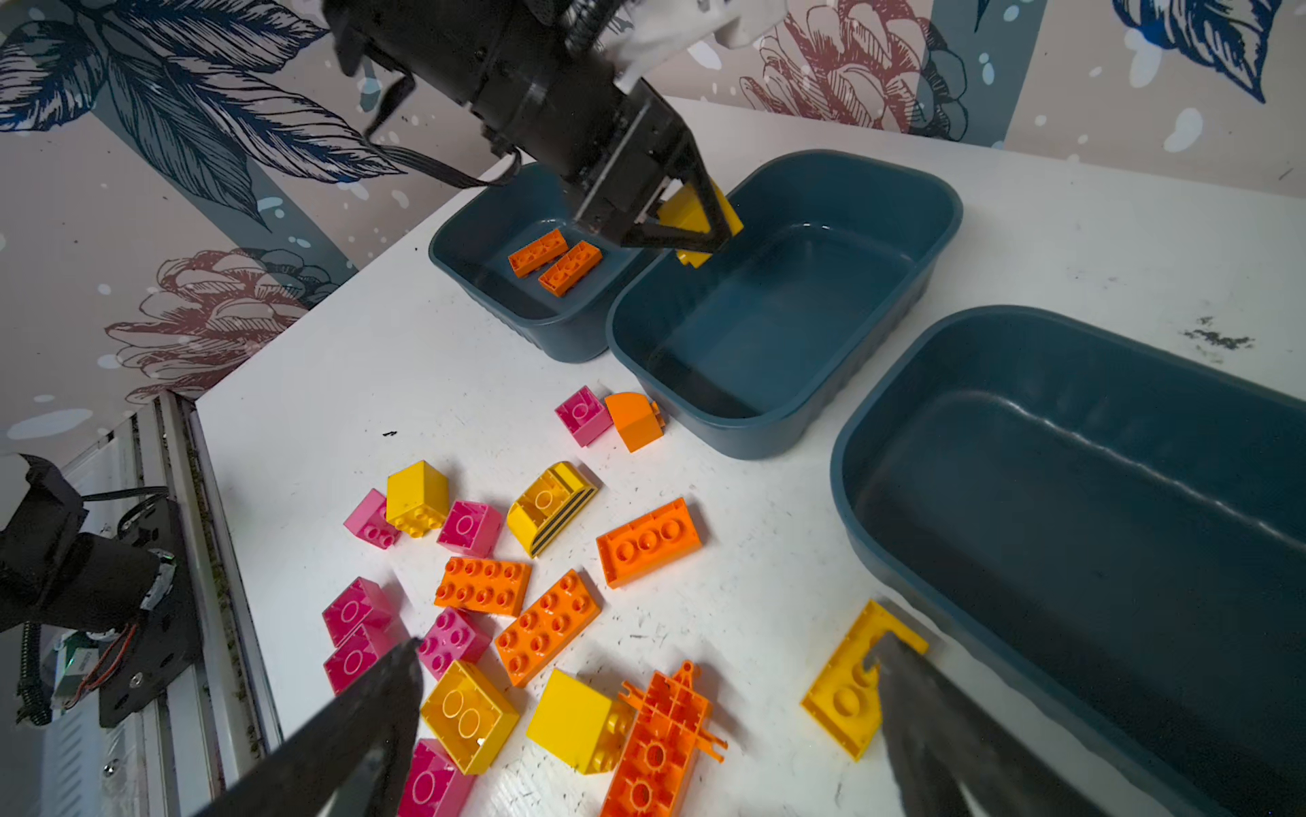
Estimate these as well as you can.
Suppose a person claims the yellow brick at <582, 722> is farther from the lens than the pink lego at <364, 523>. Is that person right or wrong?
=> wrong
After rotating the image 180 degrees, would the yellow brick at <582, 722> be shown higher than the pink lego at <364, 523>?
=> yes
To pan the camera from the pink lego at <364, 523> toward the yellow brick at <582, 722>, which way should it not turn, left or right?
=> left
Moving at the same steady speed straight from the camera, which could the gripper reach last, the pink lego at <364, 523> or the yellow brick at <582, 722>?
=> the pink lego
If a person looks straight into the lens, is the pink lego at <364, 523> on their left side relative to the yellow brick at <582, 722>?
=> no
